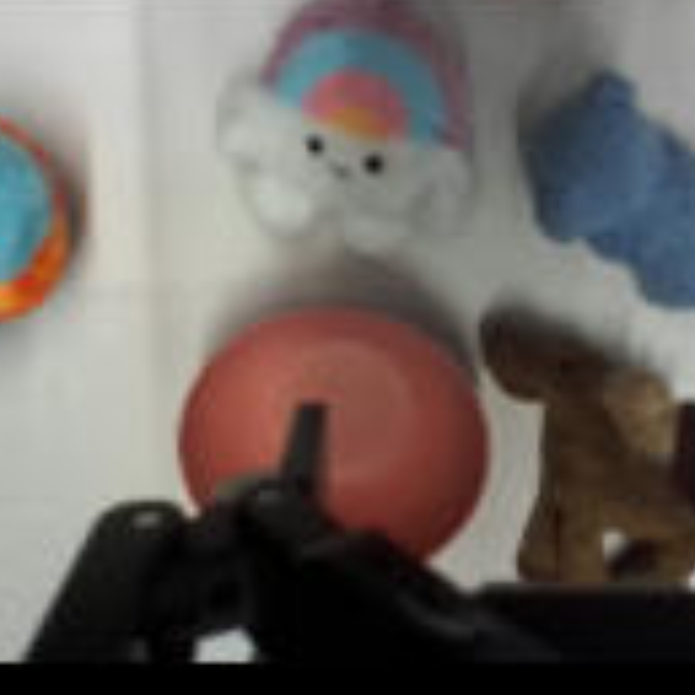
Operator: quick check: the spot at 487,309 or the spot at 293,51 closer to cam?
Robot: spot at 293,51
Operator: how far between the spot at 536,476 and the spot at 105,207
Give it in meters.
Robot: 0.325
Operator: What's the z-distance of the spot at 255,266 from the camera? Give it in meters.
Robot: 0.403
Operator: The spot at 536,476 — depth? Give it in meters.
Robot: 0.439
